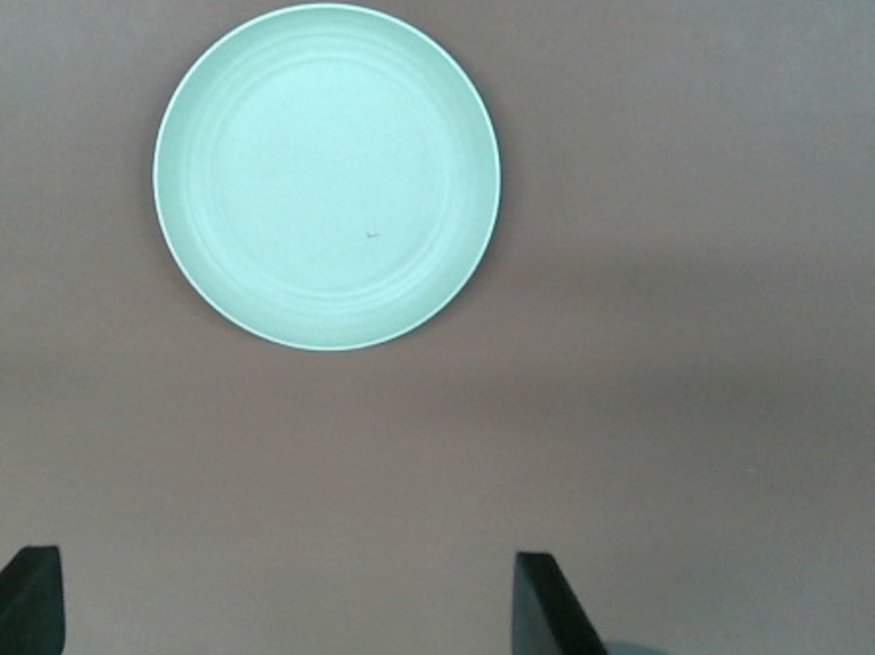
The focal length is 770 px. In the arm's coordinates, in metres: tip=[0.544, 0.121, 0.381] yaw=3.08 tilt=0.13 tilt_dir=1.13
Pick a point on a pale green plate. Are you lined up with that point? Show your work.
Pale green plate: pixel (329, 153)
Going straight down, the gripper lands at: (349, 251)
Error right in the image ≈ -0.012 m
Error up in the image ≈ 0.067 m
Image right, in the arm's axes = (cos(yaw), sin(yaw)) = (cos(3.08), sin(3.08)) = (-0.998, 0.062)
Image up, in the arm's axes = (-sin(yaw), cos(yaw)) = (-0.062, -0.998)
Move = error right × image right + error up × image up = -0.012 × (-0.998, 0.062) + 0.067 × (-0.062, -0.998) = (0.008, -0.068) m
Target = tip + move = (0.544, 0.121) + (0.008, -0.068) = (0.552, 0.053) m
Distance to move = √(0.008² + (-0.068)²) = 0.068 m
Lined up (within 0.02 m)? 0.068 ≥ 0.02, so no
